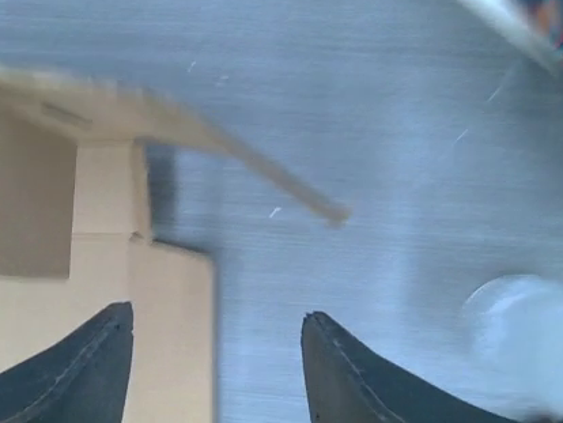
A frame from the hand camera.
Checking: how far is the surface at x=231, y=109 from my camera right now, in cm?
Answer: about 34.8 centimeters
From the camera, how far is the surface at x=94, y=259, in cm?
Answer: about 33.9 centimeters
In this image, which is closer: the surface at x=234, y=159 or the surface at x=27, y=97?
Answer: the surface at x=27, y=97
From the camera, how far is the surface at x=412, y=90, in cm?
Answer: about 35.6 centimeters
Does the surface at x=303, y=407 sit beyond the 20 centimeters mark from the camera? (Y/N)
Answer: Y
